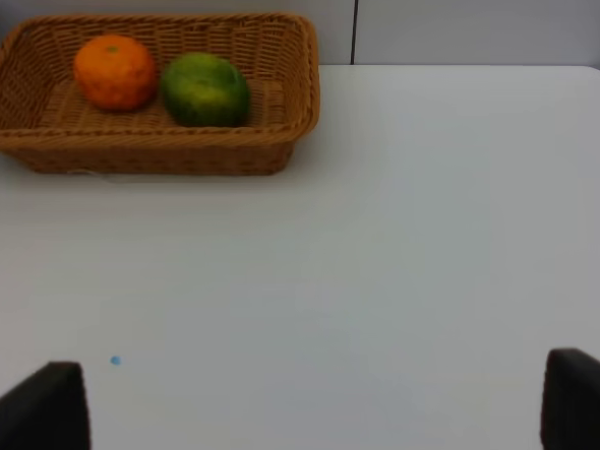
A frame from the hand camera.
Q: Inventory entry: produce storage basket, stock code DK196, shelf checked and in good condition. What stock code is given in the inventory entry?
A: DK196
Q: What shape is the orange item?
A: Roughly round
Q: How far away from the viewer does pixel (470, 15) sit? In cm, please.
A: approx. 61.5 cm
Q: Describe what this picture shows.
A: A brown wicker basket holding a round orange item and a green item, which look like fruit or vegetables, sits on a white surface, with two dark gripper fingers at the bottom corners.
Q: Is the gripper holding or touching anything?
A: No, the gripper is not holding or touching anything.
